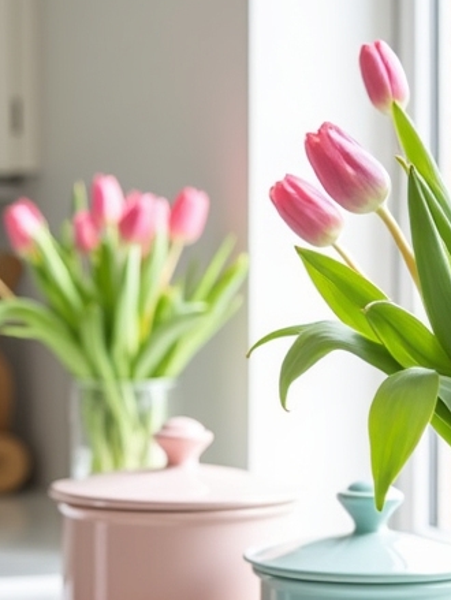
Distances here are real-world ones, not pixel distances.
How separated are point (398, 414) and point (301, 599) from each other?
0.28 m

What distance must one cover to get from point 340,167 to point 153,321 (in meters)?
1.10

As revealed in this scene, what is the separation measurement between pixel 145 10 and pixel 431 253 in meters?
1.43

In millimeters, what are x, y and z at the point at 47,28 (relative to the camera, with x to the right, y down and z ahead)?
(-304, -462, 2869)

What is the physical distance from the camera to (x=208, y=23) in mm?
2119

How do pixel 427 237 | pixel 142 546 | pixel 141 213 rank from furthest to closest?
pixel 141 213
pixel 142 546
pixel 427 237

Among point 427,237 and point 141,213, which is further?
point 141,213

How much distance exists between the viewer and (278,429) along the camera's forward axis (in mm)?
1986

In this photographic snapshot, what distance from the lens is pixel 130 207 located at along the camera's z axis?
77.1 inches

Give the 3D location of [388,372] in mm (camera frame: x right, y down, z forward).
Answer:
(102, 46, 1050)

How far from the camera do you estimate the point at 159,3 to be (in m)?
2.30

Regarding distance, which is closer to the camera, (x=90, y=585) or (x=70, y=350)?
(x=90, y=585)

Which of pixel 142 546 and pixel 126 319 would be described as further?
pixel 126 319

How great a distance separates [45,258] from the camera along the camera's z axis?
2052 millimetres

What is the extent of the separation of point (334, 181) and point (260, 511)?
1.32 ft

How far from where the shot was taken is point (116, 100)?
98.2 inches

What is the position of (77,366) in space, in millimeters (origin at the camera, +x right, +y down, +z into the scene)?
(-184, 83, 2067)

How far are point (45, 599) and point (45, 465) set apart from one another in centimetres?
97

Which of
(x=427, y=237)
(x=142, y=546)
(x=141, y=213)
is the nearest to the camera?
(x=427, y=237)

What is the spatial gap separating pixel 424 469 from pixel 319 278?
917 mm

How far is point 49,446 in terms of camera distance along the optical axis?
287 centimetres

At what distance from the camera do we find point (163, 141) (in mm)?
2290

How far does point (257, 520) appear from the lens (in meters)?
1.32
